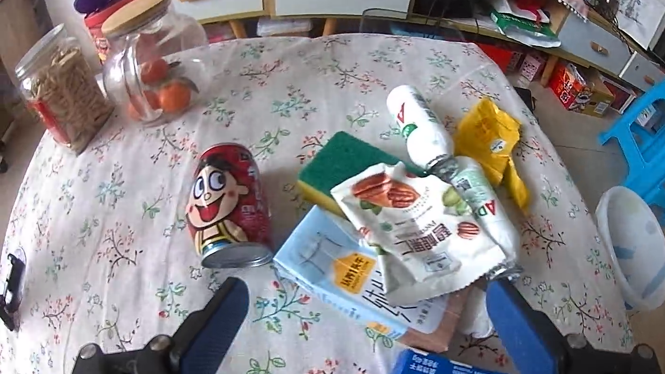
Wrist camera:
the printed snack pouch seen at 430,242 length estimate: 9.5 centimeters
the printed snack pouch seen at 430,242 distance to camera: 18.2 centimeters
